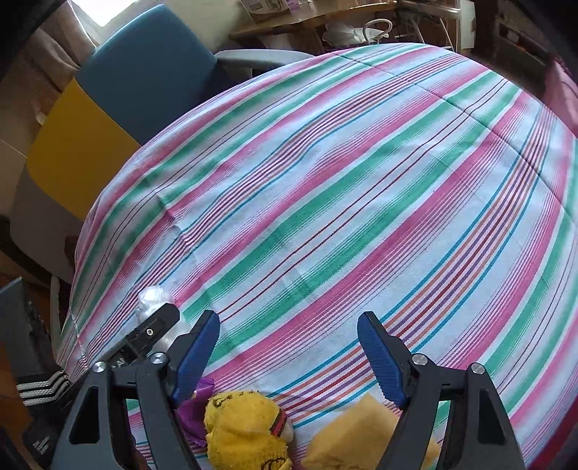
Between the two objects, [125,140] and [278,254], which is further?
[125,140]

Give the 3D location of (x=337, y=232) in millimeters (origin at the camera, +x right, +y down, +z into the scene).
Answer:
(37, -15, 163)

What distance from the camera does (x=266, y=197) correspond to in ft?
0.643

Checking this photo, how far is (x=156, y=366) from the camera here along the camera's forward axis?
6.5cm

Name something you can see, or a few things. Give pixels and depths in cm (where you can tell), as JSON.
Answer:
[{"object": "yellow plush toy", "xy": [246, 427], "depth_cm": 9.2}, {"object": "roll", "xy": [155, 300], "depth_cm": 17.0}, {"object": "yellow sponge", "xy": [354, 434]}, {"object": "blue chair", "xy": [145, 72]}, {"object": "purple packet", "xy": [197, 405], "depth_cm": 14.5}, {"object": "yellow panel", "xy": [76, 145]}]

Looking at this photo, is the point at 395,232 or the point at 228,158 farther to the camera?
the point at 228,158

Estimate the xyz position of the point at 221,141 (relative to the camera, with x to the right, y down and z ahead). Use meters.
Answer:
(-0.080, -0.136, 0.240)

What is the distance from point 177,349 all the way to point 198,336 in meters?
0.012

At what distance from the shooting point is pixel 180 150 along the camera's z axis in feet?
0.787

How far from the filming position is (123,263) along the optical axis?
0.240m

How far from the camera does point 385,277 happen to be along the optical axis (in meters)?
0.140

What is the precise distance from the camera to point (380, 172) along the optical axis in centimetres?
16.5

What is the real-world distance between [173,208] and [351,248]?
0.198m

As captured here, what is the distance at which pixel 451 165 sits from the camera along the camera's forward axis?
0.143 meters

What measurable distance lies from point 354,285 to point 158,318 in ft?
0.497

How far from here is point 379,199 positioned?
0.159 m

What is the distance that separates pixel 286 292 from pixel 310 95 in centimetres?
23.3

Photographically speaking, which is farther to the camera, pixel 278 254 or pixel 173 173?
pixel 173 173
